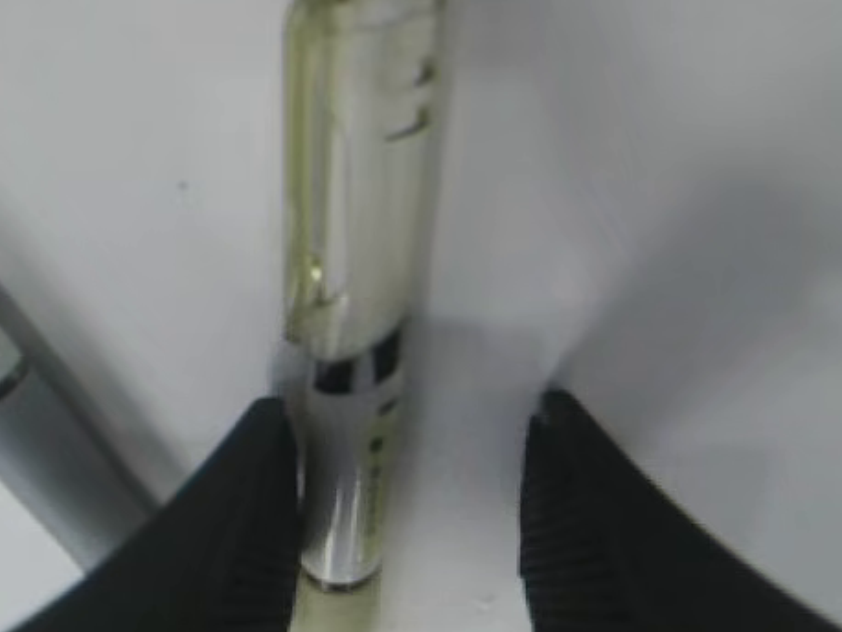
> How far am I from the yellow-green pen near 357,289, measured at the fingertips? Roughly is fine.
3 centimeters
